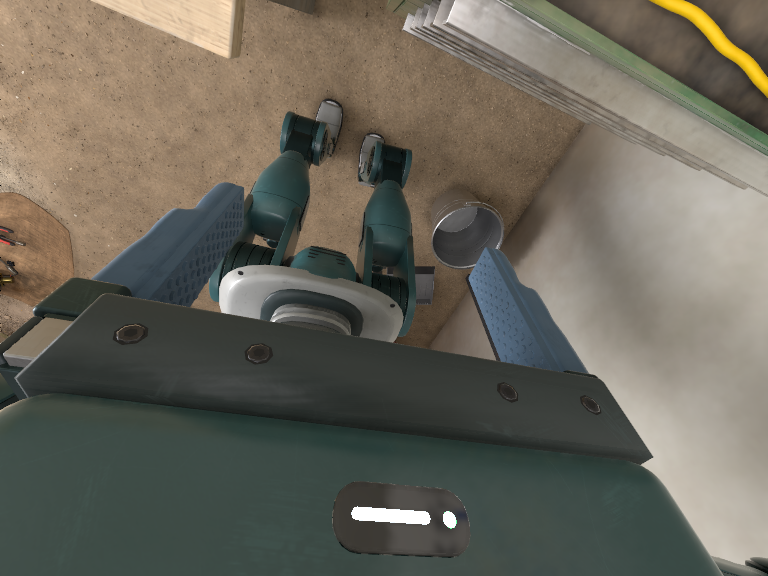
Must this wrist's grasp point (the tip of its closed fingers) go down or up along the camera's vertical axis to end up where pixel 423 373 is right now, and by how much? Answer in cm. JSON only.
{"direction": "down", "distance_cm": 4.1}

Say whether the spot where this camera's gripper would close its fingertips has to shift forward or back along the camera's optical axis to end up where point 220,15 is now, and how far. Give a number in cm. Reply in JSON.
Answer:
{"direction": "forward", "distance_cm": 19.5}

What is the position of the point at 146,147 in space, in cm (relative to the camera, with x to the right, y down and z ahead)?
(-91.9, -54.4, 124.4)

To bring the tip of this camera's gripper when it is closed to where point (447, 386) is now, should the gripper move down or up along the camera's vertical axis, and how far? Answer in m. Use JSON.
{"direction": "down", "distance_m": 0.043}

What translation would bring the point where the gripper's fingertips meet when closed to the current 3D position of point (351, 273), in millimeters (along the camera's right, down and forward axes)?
(-49, -1, 408)

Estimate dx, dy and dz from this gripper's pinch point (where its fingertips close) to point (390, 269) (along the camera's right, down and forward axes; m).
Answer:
(0.040, -0.070, 1.476)

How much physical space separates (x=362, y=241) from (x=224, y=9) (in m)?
0.409

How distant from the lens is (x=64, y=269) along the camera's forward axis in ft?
5.154

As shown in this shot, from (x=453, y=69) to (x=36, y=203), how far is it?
5.850 ft

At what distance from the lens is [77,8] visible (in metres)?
0.992

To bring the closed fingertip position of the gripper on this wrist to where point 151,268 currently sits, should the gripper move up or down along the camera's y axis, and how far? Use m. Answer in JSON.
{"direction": "down", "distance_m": 0.019}

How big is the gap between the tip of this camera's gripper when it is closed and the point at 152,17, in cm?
40.9

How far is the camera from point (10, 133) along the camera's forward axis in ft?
3.942

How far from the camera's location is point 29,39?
1.035 meters

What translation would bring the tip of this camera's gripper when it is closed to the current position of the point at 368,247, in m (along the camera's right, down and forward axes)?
(-0.023, -0.056, 0.483)

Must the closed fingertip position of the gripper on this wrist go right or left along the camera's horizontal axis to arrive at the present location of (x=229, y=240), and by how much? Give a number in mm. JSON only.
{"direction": "left", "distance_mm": 55}

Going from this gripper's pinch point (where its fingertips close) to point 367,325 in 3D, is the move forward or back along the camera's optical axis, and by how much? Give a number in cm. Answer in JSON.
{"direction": "forward", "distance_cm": 39.1}

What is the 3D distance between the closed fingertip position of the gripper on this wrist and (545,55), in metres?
0.337

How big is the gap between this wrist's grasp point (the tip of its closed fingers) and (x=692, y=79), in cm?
41.1

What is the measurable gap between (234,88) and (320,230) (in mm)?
608
